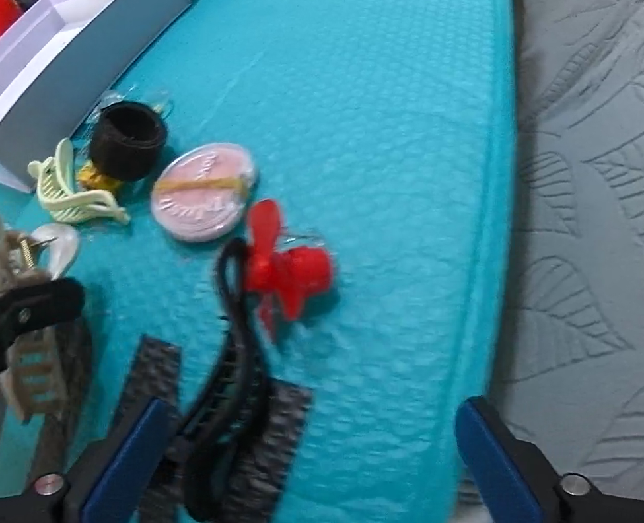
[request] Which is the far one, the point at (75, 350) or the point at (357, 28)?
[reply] The more distant is the point at (357, 28).
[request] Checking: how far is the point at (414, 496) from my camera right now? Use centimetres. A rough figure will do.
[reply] Approximately 12 cm.
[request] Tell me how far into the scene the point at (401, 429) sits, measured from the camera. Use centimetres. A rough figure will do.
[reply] 13 cm or so.
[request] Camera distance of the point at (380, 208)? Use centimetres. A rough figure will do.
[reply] I'd estimate 17 cm.
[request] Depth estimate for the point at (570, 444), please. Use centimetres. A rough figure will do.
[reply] It's 19 cm away.
